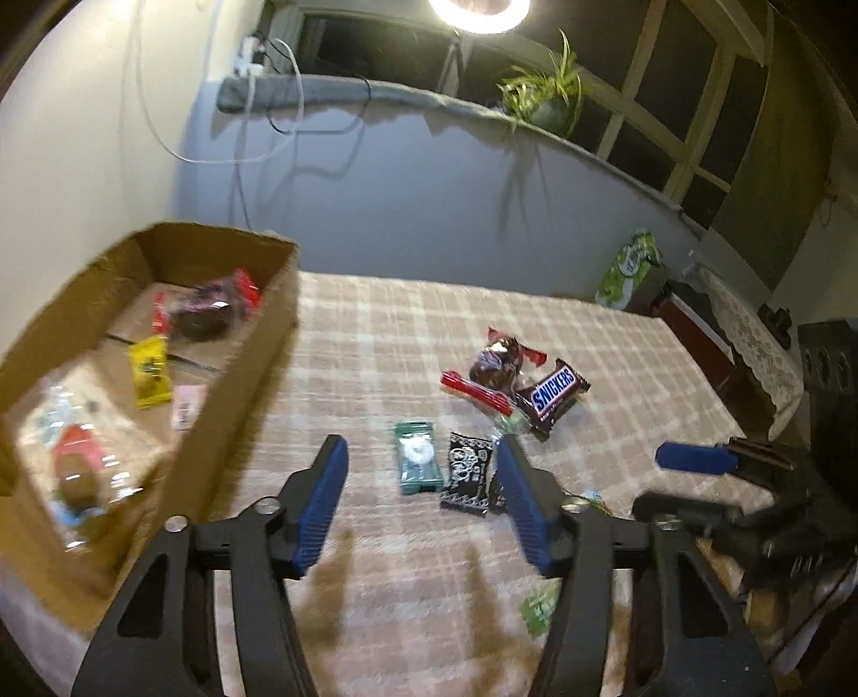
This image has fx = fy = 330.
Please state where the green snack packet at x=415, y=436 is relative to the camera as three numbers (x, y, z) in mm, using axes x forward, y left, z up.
(201, 4, -50)
